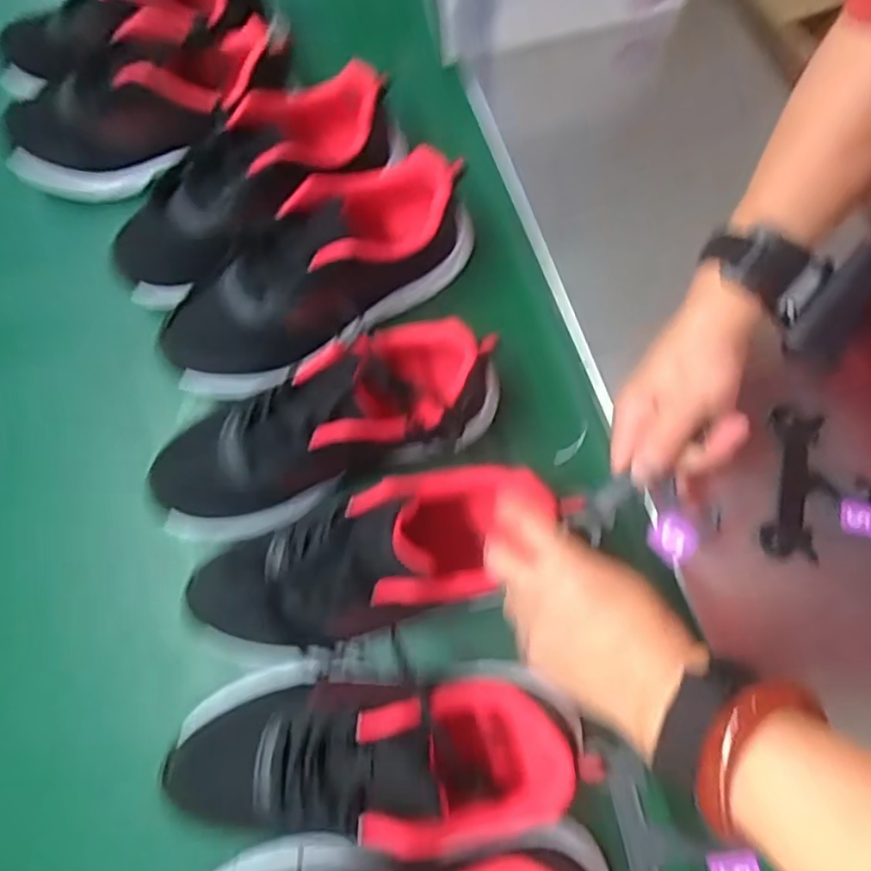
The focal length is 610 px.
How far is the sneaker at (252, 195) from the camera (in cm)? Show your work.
Edge pixels: (113, 266), (386, 85)
True size parallel to the image plane ≈ 25.8 cm
Size in the image = √((386 − 113)² + (266 − 85)²) = 328 px
Depth = focal length × true size ÷ size in the image = 610 × 25.8 ÷ 328 = 48.0 cm
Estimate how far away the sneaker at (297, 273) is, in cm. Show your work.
Edge pixels: (168, 362), (460, 199)
True size parallel to the image plane ≈ 25.0 cm
Size in the image = √((460 − 168)² + (362 − 199)²) = 334 px
Depth = focal length × true size ÷ size in the image = 610 × 25.0 ÷ 334 = 45.7 cm
